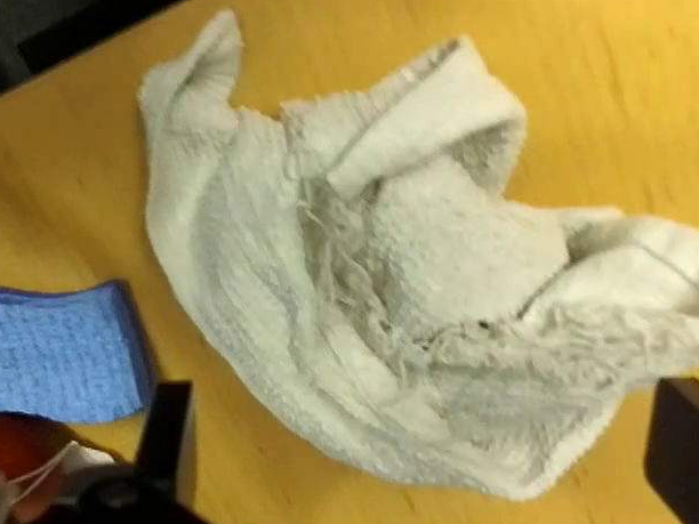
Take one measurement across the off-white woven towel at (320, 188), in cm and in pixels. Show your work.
Actual size ≈ 20.6 cm
Endpoints: (165, 64), (610, 418)
Apparent size = √((610 - 165)² + (418 - 64)²) = 569 px
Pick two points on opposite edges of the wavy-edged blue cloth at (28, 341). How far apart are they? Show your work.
Actual size ≈ 5.9 cm
Endpoints: (26, 292), (31, 413)
Apparent size = √((31 - 26)² + (413 - 292)²) = 121 px
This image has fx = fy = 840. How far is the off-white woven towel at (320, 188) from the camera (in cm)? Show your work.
Distance = focal length · actual size / apparent size = 840 · 20.6 / 569 = 30.4 cm
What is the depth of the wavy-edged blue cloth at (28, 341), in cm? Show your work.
Distance = focal length · actual size / apparent size = 840 · 5.9 / 121 = 41.0 cm
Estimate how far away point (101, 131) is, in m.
0.356
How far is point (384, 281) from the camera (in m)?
0.292
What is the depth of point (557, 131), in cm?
31.8
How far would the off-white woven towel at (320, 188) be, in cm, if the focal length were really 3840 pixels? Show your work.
Distance = focal length · actual size / apparent size = 3840 · 20.6 / 569 = 139.0 cm
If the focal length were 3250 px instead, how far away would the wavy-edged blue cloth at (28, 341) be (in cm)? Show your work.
Distance = focal length · actual size / apparent size = 3250 · 5.9 / 121 = 158.5 cm
